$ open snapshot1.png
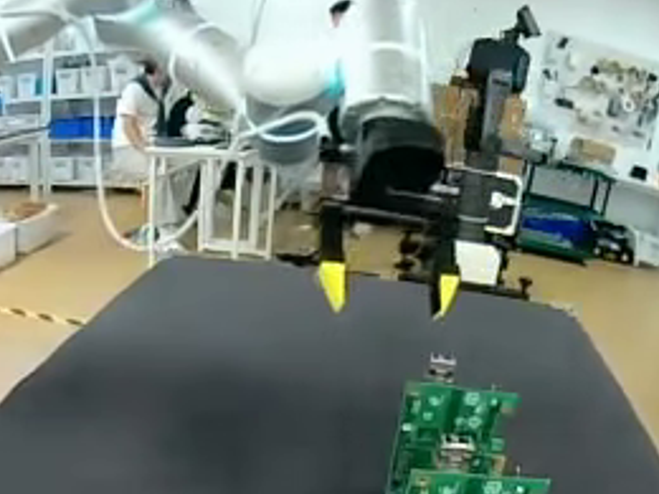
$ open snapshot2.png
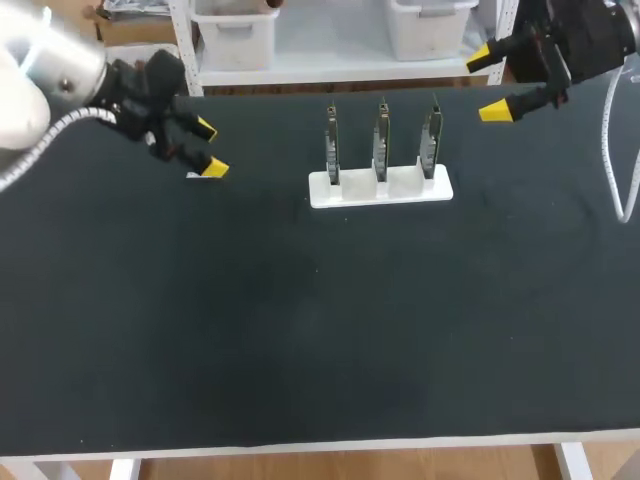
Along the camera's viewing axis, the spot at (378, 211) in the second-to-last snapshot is 50.0 centimeters out.
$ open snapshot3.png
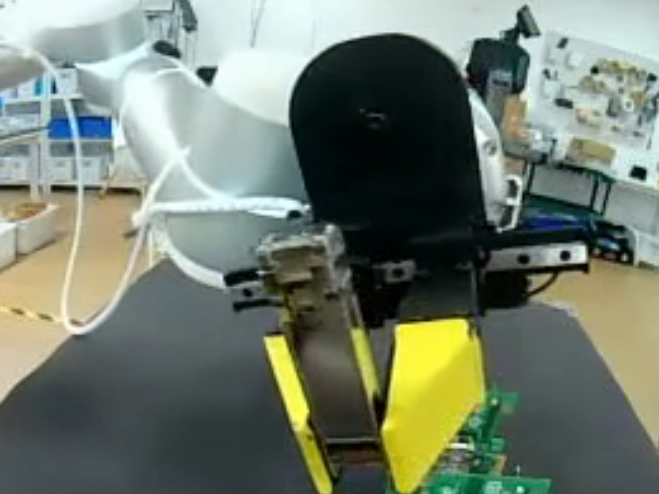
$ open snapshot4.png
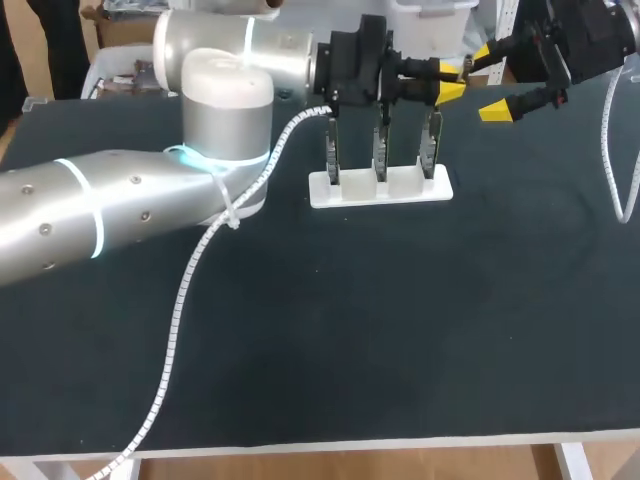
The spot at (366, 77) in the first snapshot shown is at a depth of 52.5 centimeters.
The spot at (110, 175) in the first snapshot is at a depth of 446.1 centimeters.
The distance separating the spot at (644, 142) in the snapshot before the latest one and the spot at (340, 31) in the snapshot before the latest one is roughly 280.1 centimeters.
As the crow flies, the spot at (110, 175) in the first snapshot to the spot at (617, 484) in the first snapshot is 470.3 centimeters.
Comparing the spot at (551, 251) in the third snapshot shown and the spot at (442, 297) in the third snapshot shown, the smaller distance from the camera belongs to the spot at (442, 297) in the third snapshot shown.
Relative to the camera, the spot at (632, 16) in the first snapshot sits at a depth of 389.4 centimeters.
